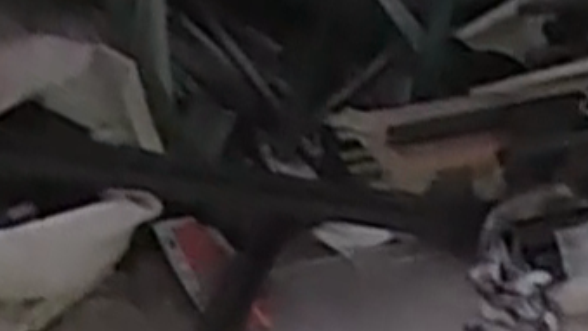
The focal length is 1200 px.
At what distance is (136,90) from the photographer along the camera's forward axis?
5.868 feet

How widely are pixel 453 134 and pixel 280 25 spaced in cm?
47.9

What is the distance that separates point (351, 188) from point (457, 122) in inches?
8.30

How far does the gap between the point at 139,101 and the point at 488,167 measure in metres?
0.582

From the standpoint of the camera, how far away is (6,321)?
161.2 cm

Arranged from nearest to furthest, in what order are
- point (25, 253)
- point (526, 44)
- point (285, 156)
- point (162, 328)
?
1. point (25, 253)
2. point (162, 328)
3. point (285, 156)
4. point (526, 44)

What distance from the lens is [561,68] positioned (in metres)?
2.112

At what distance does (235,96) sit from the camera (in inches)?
87.24

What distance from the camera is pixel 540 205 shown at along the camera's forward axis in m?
1.950

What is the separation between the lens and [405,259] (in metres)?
1.903

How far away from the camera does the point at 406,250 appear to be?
1.914m

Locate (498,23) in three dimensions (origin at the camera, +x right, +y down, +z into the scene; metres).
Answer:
(0.392, -0.271, 2.310)

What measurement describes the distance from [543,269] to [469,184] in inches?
7.77

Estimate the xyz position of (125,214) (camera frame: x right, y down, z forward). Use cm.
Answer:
(-23.1, 6.7, 164.3)

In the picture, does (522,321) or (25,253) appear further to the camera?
(522,321)

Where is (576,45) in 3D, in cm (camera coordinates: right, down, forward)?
(50.3, -21.2, 214.4)

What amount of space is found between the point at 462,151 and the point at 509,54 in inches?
14.45

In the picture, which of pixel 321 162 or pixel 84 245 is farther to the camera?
pixel 321 162

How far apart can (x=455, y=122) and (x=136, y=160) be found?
540mm

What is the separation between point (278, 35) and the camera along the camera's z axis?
7.410 ft

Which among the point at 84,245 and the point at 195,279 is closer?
the point at 84,245

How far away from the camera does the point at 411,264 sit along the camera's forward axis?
1887 mm

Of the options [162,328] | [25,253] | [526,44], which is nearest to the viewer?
[25,253]
